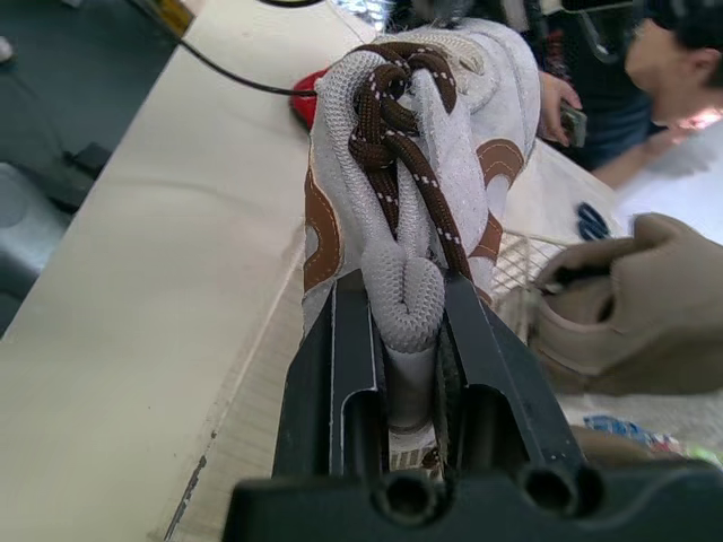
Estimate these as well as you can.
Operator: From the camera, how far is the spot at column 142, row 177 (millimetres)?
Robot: The spot at column 142, row 177 sits about 381 mm away.
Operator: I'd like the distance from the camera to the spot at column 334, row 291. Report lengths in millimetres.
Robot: It's about 78 mm away.
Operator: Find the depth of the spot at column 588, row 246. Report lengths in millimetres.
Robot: It's 253 mm away.
